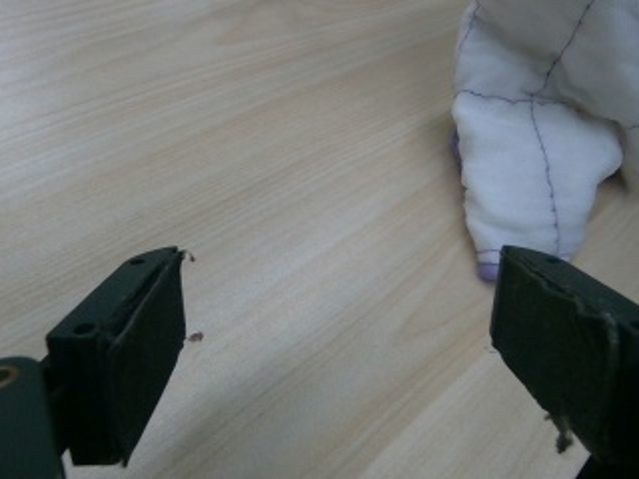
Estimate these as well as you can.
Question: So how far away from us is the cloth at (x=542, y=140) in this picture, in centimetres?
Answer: 18 cm, roughly.

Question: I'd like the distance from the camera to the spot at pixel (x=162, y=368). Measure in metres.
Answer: 0.08 m, roughly.

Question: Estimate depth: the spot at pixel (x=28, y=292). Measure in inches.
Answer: It's about 5 in away.

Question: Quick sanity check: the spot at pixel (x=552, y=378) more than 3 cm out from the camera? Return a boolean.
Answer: True

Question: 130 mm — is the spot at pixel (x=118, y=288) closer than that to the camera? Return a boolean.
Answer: True

